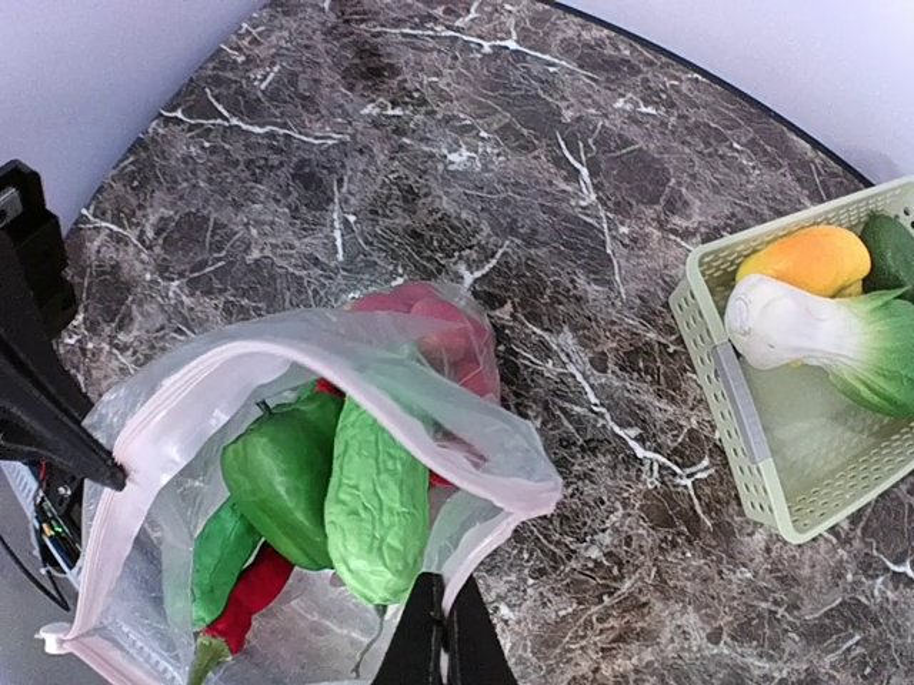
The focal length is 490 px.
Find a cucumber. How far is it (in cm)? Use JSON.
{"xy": [376, 510], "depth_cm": 17.2}
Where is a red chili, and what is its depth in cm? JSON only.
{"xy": [262, 581], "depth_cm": 21.2}
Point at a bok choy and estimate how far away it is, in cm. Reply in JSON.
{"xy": [859, 338], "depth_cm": 23.9}
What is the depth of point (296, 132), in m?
0.458
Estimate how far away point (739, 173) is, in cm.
38.6
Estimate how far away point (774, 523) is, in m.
0.270
